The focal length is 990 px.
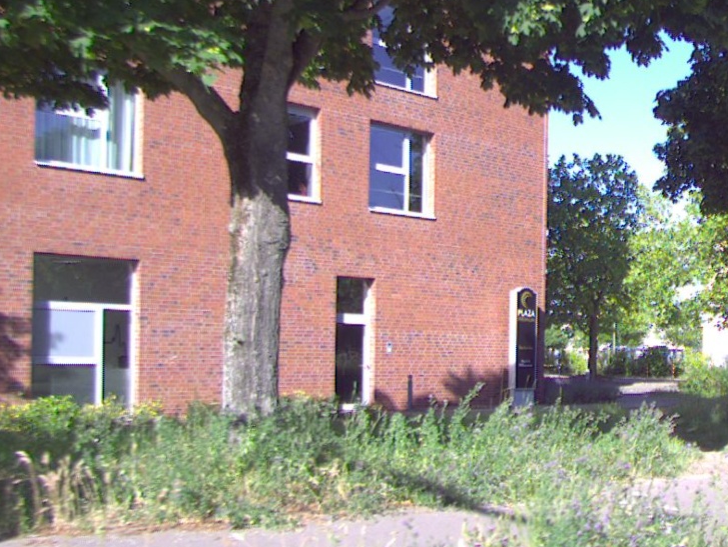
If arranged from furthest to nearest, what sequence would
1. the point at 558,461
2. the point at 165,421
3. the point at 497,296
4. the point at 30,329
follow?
the point at 497,296 → the point at 30,329 → the point at 558,461 → the point at 165,421

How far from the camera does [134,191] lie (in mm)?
21557

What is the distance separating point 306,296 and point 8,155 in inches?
260

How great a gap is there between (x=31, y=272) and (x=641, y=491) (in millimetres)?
15062

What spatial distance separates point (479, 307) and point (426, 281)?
1.86 m

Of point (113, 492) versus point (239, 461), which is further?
point (239, 461)

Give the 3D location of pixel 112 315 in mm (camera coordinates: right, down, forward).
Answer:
(-5496, 963, 24046)

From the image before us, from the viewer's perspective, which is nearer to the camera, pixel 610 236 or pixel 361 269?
pixel 361 269

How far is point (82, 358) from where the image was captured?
21.0m

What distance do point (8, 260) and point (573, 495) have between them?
14.9 meters

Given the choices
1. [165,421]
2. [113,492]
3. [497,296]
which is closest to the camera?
[113,492]

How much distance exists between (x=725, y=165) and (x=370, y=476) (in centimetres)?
1301

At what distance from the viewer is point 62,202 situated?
68.2ft

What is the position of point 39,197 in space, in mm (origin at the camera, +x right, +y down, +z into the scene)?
(-5932, -1328, 20570)

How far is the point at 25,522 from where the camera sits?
662 cm

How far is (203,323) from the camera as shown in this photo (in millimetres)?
22108

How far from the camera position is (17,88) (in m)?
10.9

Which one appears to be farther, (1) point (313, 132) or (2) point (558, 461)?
(1) point (313, 132)

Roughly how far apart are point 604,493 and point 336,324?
803 inches

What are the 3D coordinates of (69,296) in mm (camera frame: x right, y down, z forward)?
(-6245, 541, 23550)

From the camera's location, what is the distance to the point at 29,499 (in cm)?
696

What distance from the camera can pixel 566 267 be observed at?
44.1 m

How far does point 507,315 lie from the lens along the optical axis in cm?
2712
